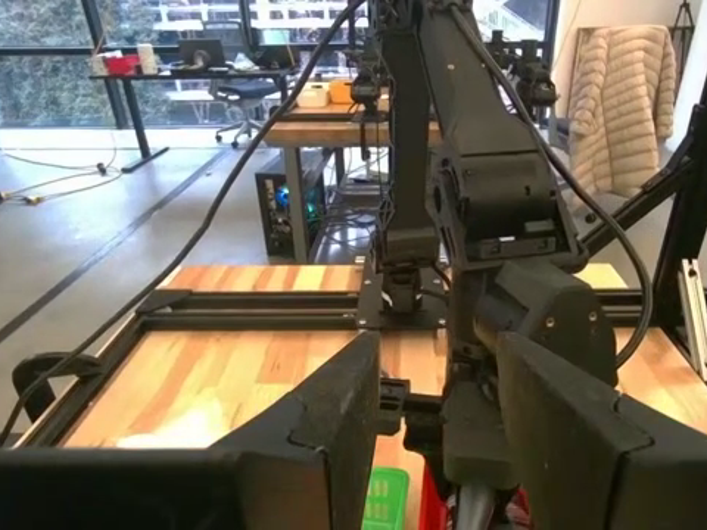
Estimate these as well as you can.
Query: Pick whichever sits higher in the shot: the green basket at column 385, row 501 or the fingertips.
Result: the fingertips
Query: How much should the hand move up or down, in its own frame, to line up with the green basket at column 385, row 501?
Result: down by 0.251 metres
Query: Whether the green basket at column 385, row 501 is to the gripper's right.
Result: no
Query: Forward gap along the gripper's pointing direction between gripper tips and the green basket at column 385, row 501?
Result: around 0.200 metres
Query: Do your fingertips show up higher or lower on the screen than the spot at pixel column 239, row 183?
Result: lower
